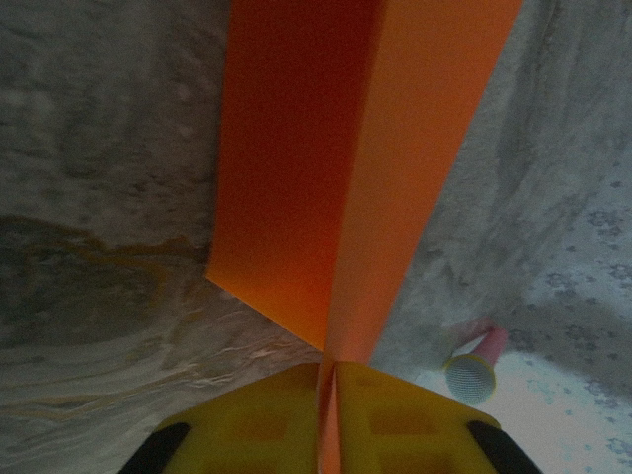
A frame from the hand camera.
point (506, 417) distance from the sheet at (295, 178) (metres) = 0.73
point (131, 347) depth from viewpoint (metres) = 0.09
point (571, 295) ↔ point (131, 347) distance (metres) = 0.69
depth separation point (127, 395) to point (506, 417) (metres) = 0.56
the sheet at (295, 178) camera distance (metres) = 0.07
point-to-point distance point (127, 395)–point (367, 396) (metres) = 0.06
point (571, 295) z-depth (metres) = 0.61
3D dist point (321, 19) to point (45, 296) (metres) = 0.07
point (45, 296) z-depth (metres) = 0.07
